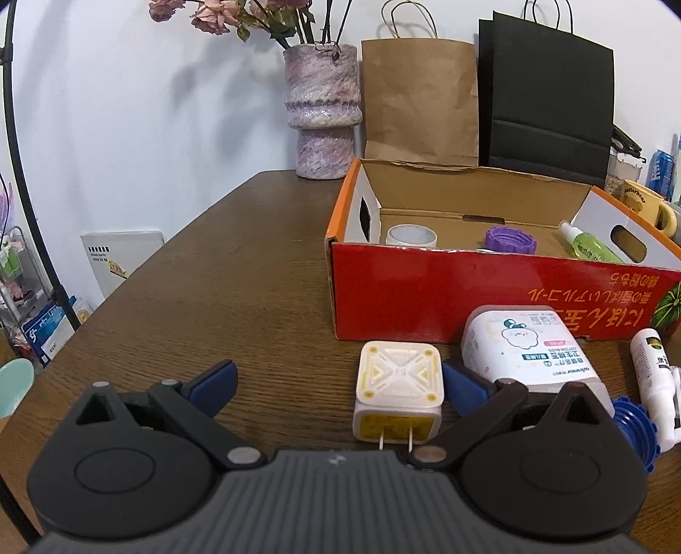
> What's the spatial distance between the wooden table at pixel 238,273 and pixel 266,353?
11.1 centimeters
> depth of the wooden table at pixel 238,273
28.6 centimeters
> Find the depth of pixel 266,353.
20.1 centimeters
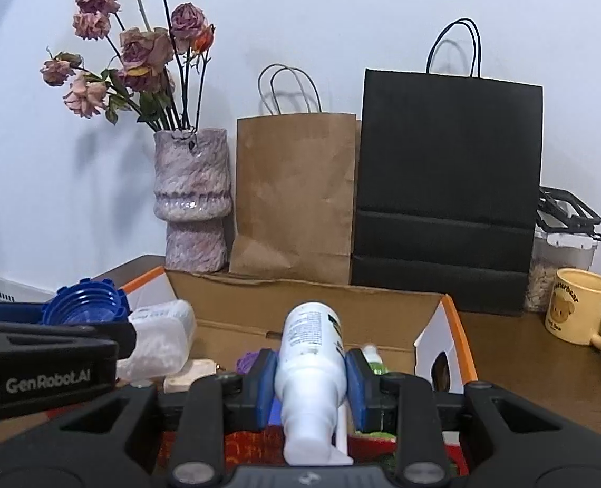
> What's the spatial distance between pixel 284,390 and the white pump bottle at pixel 309,359?
1.5 centimeters
> depth of pixel 48,320
18.0 centimeters
> Find the depth of the white pump bottle at pixel 309,359.
13.1 centimeters
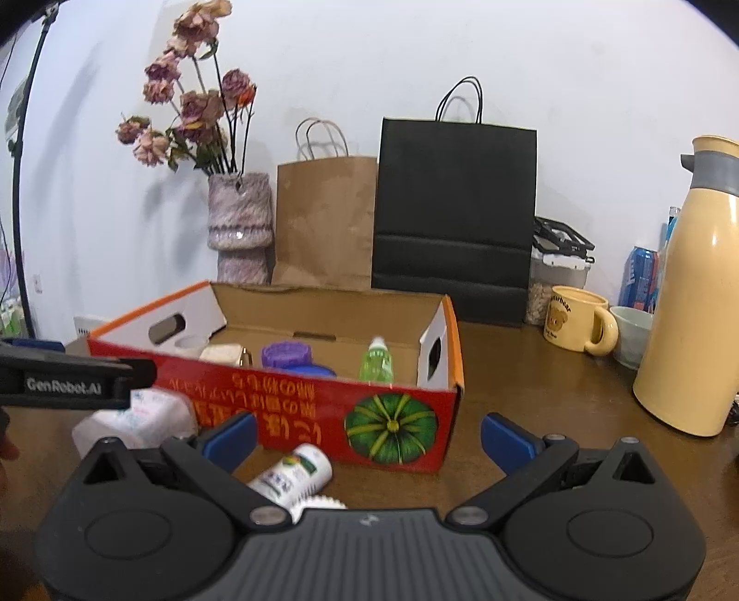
> What's the spatial distance between pixel 154,193 and the green spray bottle at pixel 377,363?
82.6 centimeters
> depth of the small white bottle at pixel 291,476
18.4 centimeters
> Find the depth of the yellow mug at pixel 578,319.
43.2 centimeters
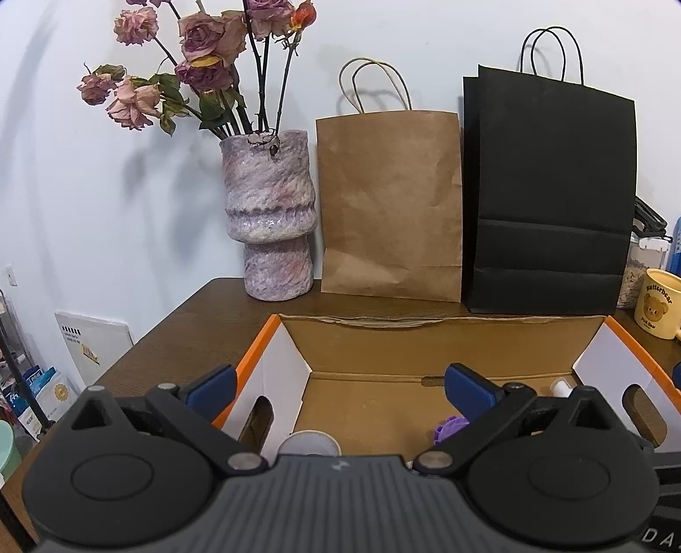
> What's the spatial distance between the pale round cup at pixel 309,444 and the black paper bag at pixel 554,191?
40.2 centimeters
> depth of the pale round cup at pixel 309,444
20.7 centimeters
> Find the depth of the black paper bag at pixel 554,191.
34.7 centimeters
